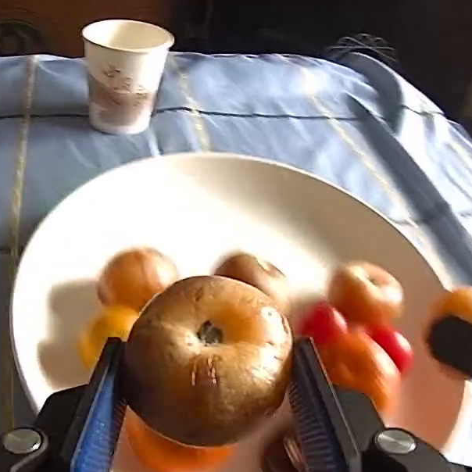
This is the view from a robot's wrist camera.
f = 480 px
Input: Find the true width of the brownish-yellow fruit at (207, 354).
Output: 1.5 inches
Input: Find the depth of the brownish-yellow fruit at (207, 354).
Output: 4.1 inches
